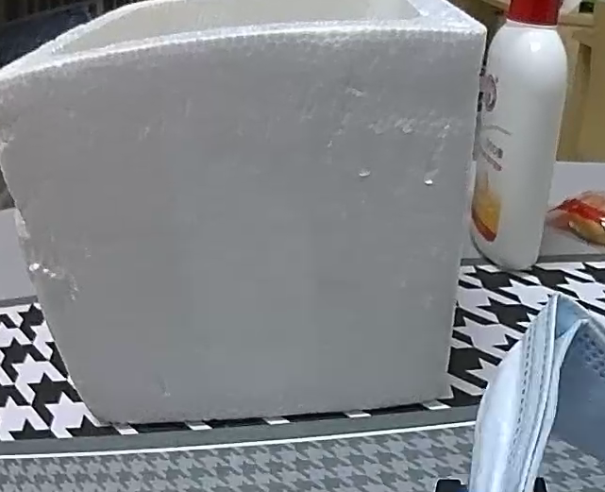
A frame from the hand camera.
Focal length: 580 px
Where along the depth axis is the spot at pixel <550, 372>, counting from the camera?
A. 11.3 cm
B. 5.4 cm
A. 11.3 cm

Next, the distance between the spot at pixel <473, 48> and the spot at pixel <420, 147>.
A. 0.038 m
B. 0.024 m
A. 0.038 m

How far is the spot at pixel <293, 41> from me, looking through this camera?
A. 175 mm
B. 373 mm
A. 175 mm

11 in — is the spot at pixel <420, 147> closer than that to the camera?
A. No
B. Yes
B. Yes

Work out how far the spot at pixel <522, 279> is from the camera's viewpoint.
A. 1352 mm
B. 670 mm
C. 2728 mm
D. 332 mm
D. 332 mm

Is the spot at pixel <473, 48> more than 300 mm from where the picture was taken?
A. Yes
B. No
B. No

